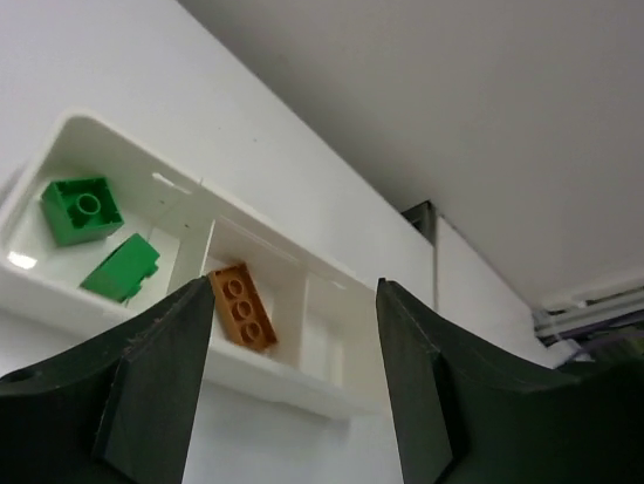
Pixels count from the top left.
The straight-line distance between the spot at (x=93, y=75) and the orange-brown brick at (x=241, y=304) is 0.19 m.
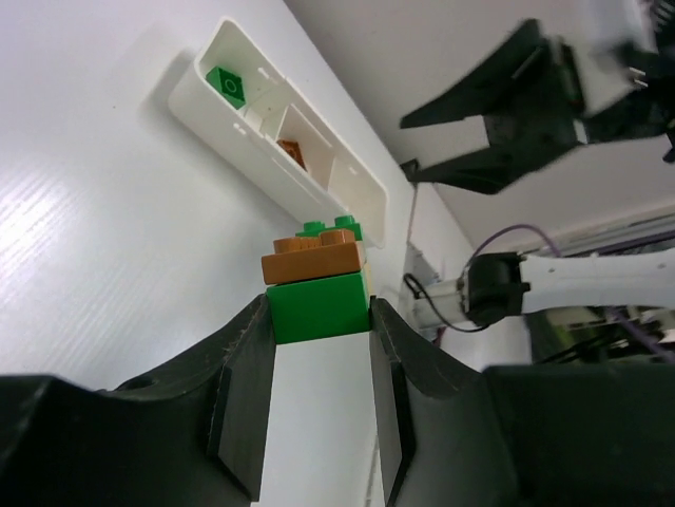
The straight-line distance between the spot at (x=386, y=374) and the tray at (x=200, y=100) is 0.33 m.
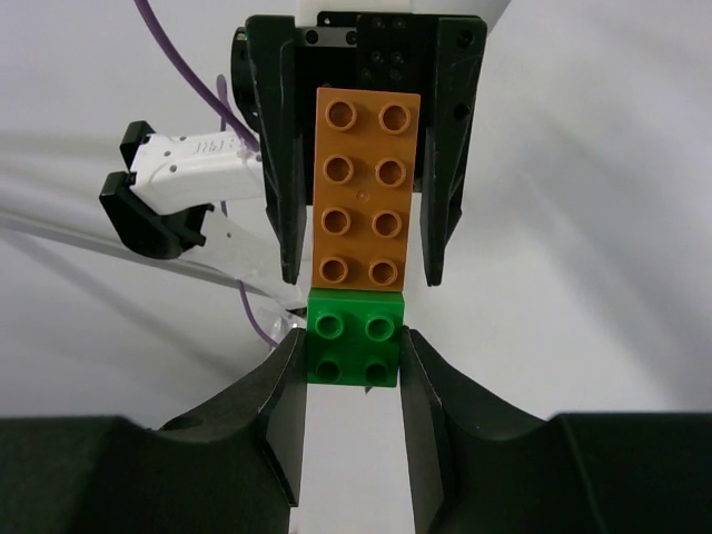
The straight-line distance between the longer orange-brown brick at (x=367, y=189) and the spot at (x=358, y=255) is 0.02 m.
